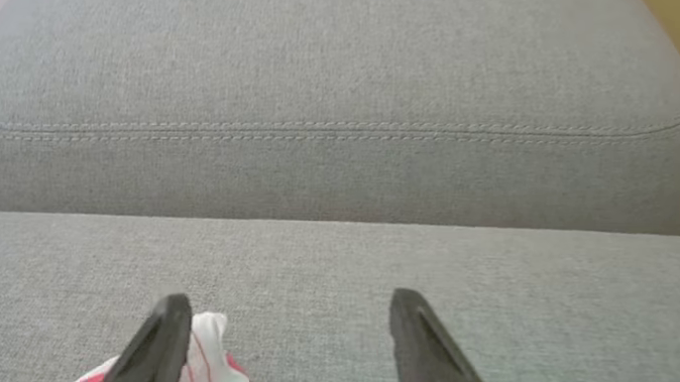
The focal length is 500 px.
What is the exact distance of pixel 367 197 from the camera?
332 mm

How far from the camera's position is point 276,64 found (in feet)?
1.105

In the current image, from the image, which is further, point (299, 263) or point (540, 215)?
point (540, 215)

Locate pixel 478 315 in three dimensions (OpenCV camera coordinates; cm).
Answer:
(4.8, 4.4, 17.5)

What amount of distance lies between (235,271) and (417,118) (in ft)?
0.602

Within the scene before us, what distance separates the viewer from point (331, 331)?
0.164 metres

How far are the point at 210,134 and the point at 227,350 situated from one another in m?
0.193

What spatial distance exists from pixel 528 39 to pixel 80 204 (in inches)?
12.70

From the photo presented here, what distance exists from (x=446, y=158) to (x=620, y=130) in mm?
111

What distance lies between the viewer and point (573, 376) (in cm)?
15.7

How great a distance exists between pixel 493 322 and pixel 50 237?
176 millimetres

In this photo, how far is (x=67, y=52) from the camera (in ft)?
1.113

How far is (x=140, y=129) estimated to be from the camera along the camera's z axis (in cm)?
31.8

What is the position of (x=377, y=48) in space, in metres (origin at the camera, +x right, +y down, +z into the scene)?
(0.023, -0.091, 0.347)

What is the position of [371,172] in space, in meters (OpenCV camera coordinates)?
(0.020, -0.011, 0.329)

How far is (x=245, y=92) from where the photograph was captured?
1.072 feet

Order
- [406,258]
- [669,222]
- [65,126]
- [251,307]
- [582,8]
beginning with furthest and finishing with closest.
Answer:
[582,8], [669,222], [65,126], [406,258], [251,307]

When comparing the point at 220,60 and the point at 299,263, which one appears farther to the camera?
the point at 220,60

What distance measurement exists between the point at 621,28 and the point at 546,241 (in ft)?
0.823

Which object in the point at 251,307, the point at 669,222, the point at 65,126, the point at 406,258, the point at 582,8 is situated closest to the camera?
the point at 251,307

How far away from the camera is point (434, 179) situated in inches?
13.08

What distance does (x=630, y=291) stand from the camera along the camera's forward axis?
19.0 centimetres
